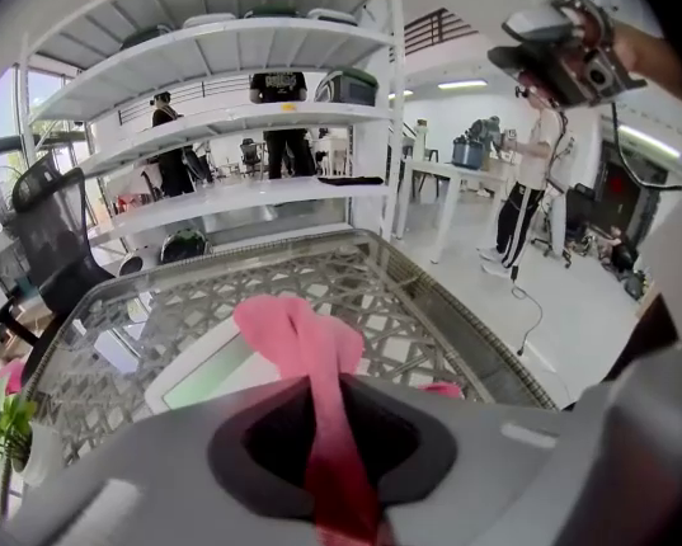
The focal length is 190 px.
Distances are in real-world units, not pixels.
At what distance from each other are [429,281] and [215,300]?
0.296 meters

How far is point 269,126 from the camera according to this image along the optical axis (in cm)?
102.8

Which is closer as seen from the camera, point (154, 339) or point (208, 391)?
point (208, 391)

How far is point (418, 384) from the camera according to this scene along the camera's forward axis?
147 mm

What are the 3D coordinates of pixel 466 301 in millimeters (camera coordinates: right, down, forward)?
(884, 190, 1224)

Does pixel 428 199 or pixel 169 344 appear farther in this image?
pixel 428 199

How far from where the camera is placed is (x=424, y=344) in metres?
0.181

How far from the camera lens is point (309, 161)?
5.974ft

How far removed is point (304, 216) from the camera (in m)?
1.633

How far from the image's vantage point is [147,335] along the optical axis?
166 millimetres

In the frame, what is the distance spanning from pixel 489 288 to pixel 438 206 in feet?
4.266

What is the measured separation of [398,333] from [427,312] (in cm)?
5.1

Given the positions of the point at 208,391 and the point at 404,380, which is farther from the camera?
the point at 404,380

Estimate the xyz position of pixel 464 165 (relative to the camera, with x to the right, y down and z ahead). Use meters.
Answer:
(1.021, -0.881, 1.344)

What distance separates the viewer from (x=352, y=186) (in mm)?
1014

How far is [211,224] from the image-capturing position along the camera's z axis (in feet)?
4.548

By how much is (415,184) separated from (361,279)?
274.2 cm

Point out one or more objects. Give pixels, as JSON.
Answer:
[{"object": "cloth", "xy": [299, 340]}]
